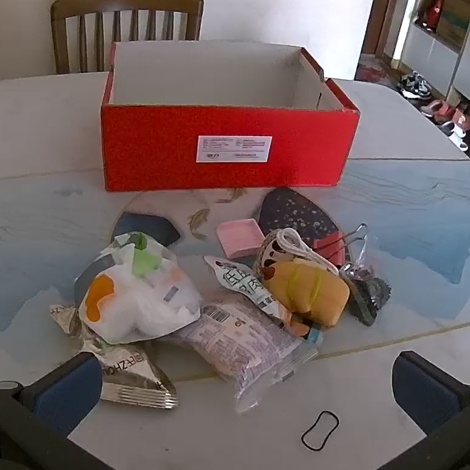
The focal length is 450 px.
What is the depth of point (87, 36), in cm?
120.5
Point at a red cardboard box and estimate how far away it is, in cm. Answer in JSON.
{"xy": [200, 114], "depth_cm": 44.5}
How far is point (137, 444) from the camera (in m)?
0.30
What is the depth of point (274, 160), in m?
0.51
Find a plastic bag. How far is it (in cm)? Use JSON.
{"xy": [244, 346], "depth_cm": 32.2}
